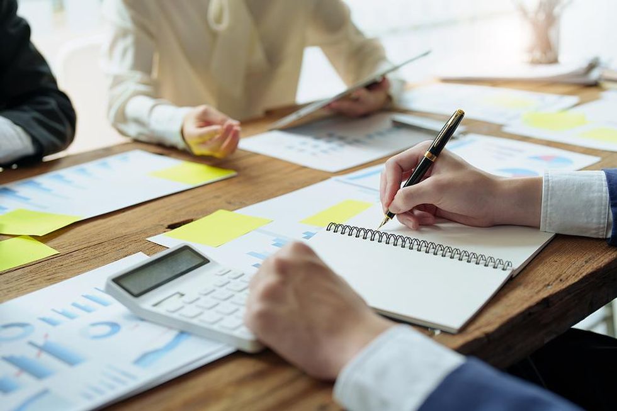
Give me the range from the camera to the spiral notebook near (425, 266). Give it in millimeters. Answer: Roughly 822 mm.
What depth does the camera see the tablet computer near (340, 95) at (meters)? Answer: Close to 1.213 m.
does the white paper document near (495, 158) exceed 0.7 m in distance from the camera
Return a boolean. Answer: true
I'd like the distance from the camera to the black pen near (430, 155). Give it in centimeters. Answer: I'd estimate 90.8 cm.
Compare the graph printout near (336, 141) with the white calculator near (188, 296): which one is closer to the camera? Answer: The white calculator, by the look of it.
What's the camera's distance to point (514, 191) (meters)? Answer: The camera is 0.900 m from point (514, 191).
